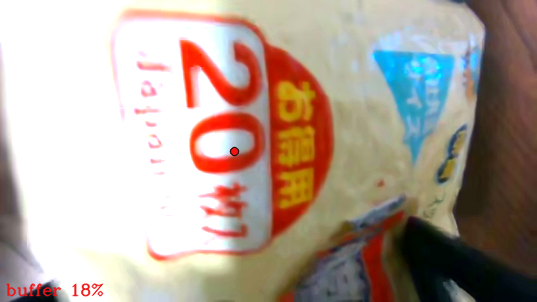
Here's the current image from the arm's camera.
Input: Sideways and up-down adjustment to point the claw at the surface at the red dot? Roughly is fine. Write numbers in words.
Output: left one centimetre; up four centimetres
